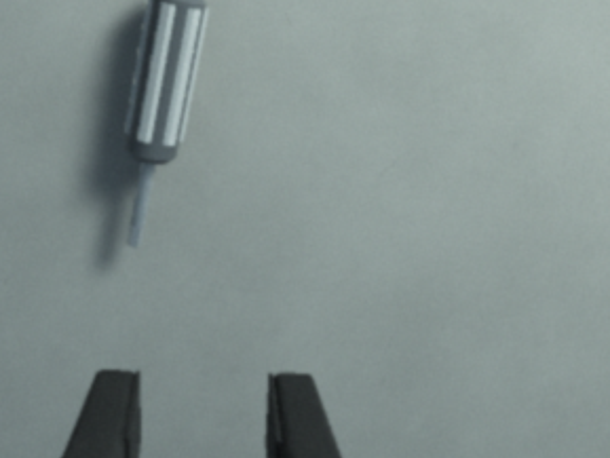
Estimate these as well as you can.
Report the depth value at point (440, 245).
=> In this image, the depth of point (440, 245) is roughly 0.418m.
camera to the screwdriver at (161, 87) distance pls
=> The camera sees the screwdriver at (161, 87) at a depth of 0.346m.
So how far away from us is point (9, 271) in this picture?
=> In camera coordinates, point (9, 271) has a depth of 0.390m.
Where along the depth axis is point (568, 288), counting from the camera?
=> Point (568, 288) lies at roughly 0.437m from the camera.
